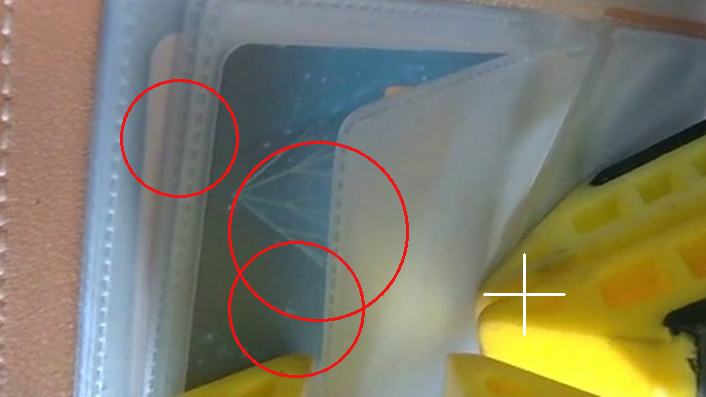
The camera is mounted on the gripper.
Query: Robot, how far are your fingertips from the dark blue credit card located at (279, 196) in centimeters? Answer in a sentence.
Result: The fingertips are 3.2 cm from the dark blue credit card located at (279, 196).
